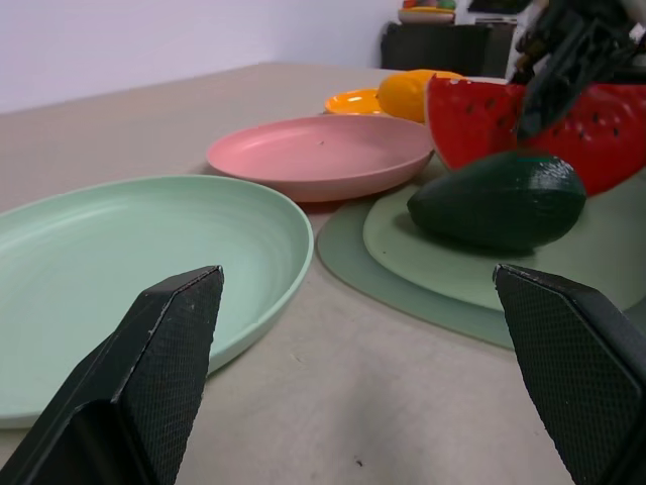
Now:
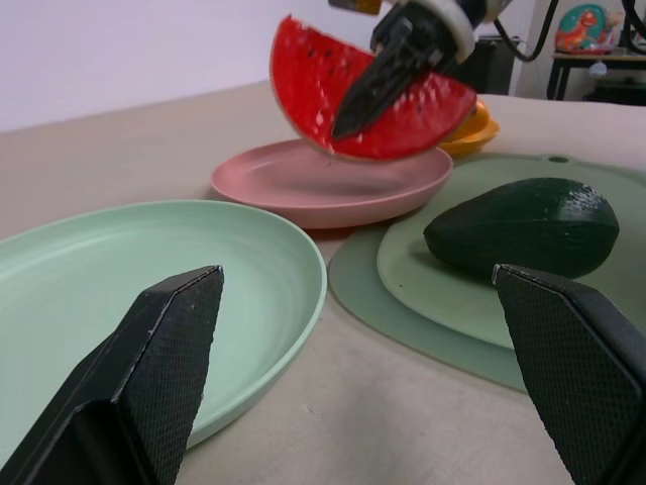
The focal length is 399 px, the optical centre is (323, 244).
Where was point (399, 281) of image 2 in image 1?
[383, 248]
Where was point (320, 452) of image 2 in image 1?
[305, 392]
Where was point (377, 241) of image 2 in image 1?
[364, 213]
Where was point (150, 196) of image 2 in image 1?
[149, 173]
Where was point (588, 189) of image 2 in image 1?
[558, 160]
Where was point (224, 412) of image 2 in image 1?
[219, 356]
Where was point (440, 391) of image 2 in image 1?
[415, 342]
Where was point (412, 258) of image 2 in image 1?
[396, 227]
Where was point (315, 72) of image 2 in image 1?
moved
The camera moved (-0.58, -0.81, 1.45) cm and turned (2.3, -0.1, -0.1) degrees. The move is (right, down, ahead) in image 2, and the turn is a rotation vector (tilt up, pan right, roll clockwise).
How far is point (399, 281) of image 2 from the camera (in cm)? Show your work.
Match in image 1: (383, 248)
Lens distortion: small
With the camera's turn undone = (383, 248) rotated by (-2.3, 0.1, 0.1) degrees = (384, 264)
Shift in y = 264 − 281 = -17 px
Pixels from centre = 264 − 244 = 20 px
Depth = (focal length × move down − pixels from centre × move ahead) ÷ shift = (399 × (-0.81) − 20 × 1.45) ÷ (-17) = (-323.19 − 29) ÷ (-17) = -352.19 ÷ (-17) = 20.7 cm
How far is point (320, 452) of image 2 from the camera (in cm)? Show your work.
Match in image 1: (305, 392)
Lens distortion: small
With the camera's turn undone = (305, 392) rotated by (-2.3, 0.1, 0.1) degrees = (305, 410)
Shift in y = 410 − 452 = -42 px
Pixels from centre = 410 − 244 = 166 px
Depth = (focal length × move down − pixels from centre × move ahead) ÷ shift = (399 × (-0.81) − 166 × 1.45) ÷ (-42) = (-323.19 − 240.7) ÷ (-42) = -563.89 ÷ (-42) = 13.4 cm
